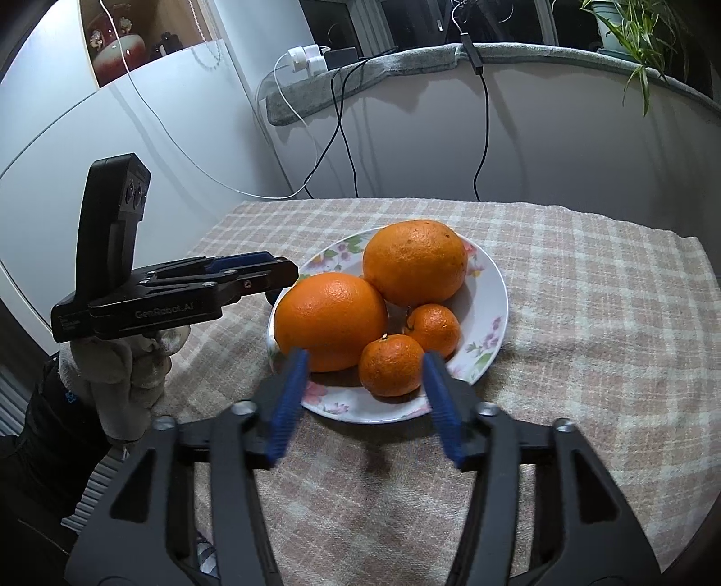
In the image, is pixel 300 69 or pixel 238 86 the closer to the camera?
pixel 300 69

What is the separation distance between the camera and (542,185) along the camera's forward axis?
0.37m

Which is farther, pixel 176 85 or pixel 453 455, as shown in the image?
pixel 176 85

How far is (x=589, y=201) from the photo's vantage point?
337 millimetres

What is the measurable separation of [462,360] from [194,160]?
1.875 ft

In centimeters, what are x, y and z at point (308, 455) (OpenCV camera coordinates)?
(-3.6, 11.3, 15.7)

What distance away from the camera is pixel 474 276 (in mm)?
196

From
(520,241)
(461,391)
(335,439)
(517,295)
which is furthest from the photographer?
(520,241)

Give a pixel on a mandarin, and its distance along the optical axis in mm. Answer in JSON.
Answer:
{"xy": [390, 365], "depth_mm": 139}

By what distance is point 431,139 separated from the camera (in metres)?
0.42

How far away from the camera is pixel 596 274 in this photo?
0.18 metres

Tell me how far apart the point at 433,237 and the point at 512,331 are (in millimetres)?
91

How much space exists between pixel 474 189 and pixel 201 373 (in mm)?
492

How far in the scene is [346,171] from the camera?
56.0cm

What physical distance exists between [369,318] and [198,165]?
0.51 meters

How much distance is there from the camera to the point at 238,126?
19.84 inches

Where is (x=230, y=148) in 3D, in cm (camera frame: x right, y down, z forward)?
(-28.9, -29.7, 50.6)

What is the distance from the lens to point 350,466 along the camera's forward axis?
145 millimetres
